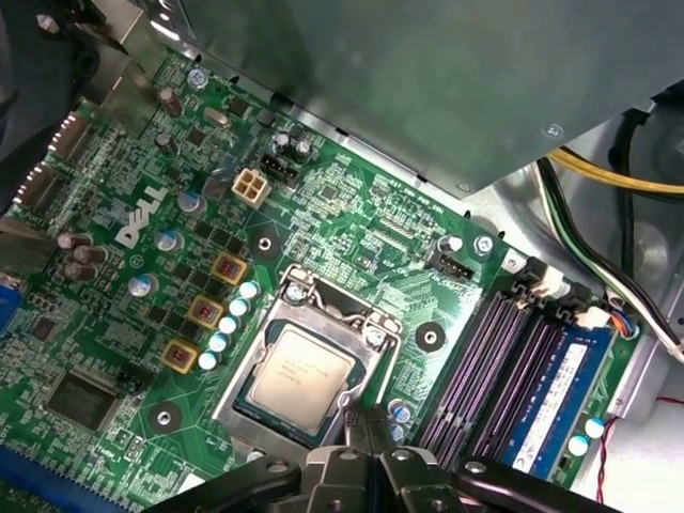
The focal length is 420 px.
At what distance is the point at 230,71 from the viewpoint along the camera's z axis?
178mm

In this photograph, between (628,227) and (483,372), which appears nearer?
(483,372)

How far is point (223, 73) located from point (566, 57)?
0.454 ft

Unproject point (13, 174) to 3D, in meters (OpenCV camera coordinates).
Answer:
(-0.086, -0.023, 0.110)

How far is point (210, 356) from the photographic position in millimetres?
153

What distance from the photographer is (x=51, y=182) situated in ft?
0.507

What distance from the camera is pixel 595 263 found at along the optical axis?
0.174 m

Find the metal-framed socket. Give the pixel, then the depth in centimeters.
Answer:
[309, 368], 15.8 centimeters

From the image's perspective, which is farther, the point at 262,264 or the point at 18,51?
the point at 262,264

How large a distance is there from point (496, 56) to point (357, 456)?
0.103 meters

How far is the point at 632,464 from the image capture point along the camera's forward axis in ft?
0.603

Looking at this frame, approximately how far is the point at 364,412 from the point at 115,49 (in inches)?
5.80

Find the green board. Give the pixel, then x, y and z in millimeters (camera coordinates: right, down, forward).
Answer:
(353, 231), at (4, -12, 169)

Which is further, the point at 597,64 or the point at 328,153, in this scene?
the point at 328,153

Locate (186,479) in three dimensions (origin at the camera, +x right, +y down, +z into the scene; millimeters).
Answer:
(-58, 81, 157)

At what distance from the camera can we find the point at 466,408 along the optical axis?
0.164 m

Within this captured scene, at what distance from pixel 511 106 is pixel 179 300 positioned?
0.429 ft

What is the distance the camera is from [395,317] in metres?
0.168

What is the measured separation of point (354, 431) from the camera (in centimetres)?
13.6
